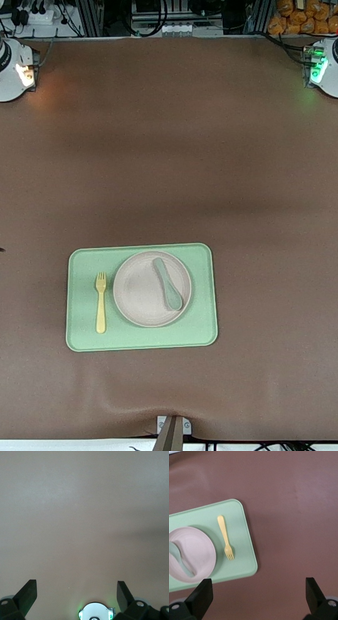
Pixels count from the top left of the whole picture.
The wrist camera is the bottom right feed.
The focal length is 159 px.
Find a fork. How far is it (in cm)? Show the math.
Location: (225, 538)
Opposite edges: (219, 515), (230, 560)
Size in pixels = sqrt((230 - 219)**2 + (560 - 515)**2) = 46 px
True size ~ 15.7 cm
Depth = focal length * true size / size in pixels = 159 * 15.7 / 46 = 54.3 cm
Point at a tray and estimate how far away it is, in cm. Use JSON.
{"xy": [244, 546], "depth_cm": 54.0}
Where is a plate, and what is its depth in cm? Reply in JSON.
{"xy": [199, 546], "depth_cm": 54.9}
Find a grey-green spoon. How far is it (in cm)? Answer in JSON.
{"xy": [178, 556], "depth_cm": 55.2}
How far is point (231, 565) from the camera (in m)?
0.551
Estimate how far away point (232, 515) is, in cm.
53.2
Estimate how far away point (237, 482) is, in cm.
52.1
